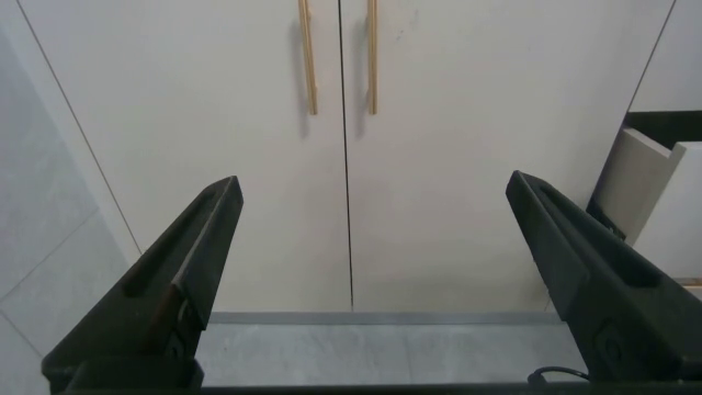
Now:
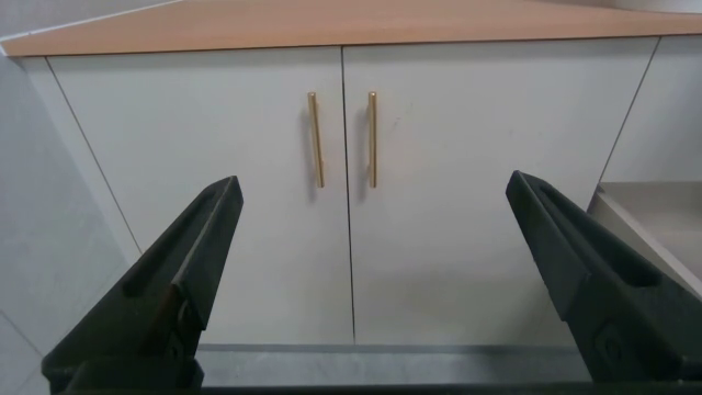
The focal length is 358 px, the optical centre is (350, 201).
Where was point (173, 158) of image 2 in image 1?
[149, 83]
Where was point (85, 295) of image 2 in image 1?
[51, 241]
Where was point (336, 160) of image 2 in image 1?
[331, 85]
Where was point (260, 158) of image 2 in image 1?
[246, 83]
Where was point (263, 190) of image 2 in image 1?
[250, 123]
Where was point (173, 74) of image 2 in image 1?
out of view
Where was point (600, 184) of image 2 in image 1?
[628, 117]
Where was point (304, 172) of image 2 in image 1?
[295, 101]
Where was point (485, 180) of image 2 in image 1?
[498, 110]
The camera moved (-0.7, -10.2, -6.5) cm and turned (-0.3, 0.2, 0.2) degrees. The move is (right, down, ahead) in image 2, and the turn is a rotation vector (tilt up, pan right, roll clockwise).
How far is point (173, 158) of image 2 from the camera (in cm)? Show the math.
In image 1: (149, 83)
Lens distortion: small
With the camera's turn undone = (149, 83) rotated by (0.3, -0.2, -0.2) degrees = (147, 81)
Parallax in y = 81 - 158 = -77 px
Pixels from centre = 81 - 201 = -120 px
Depth = (focal length × move down - pixels from centre × move ahead) / parallax = (358 × (-10.2) - (-120) × (-6.5)) / (-77) = (-3651.6 - 780) / (-77) = -4431.6 / (-77) = 57.6 cm
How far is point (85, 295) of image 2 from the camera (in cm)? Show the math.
In image 1: (51, 241)
Lens distortion: small
With the camera's turn undone = (51, 241) rotated by (0.3, -0.2, -0.2) degrees = (49, 240)
Parallax in y = 240 - 295 = -55 px
Pixels from centre = 240 - 201 = 39 px
Depth = (focal length × move down - pixels from centre × move ahead) / parallax = (358 × (-10.2) - 39 × (-6.5)) / (-55) = (-3651.6 - (-253.5)) / (-55) = -3398.1 / (-55) = 61.8 cm
